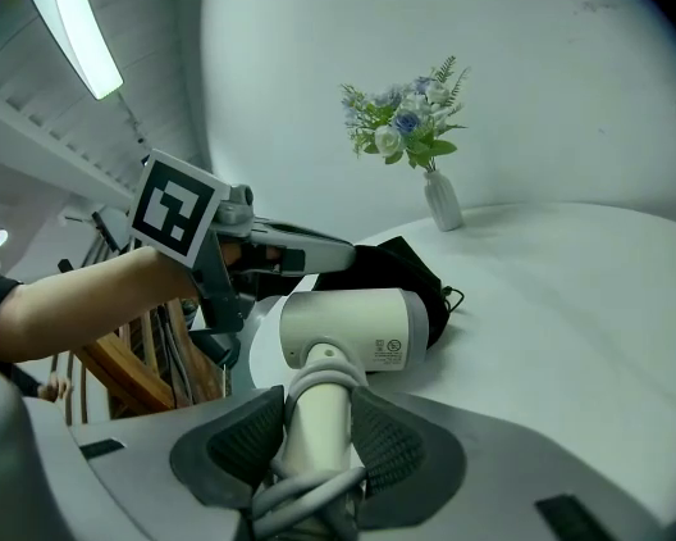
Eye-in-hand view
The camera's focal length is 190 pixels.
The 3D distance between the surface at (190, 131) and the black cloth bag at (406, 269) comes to 125.6 inches.
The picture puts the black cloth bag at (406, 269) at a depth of 7.5 inches.
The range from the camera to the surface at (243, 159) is 55.3 inches.
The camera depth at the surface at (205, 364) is 56.0 inches.
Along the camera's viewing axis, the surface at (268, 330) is 17.7 inches out.
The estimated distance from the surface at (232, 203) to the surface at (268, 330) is 14.8 inches.
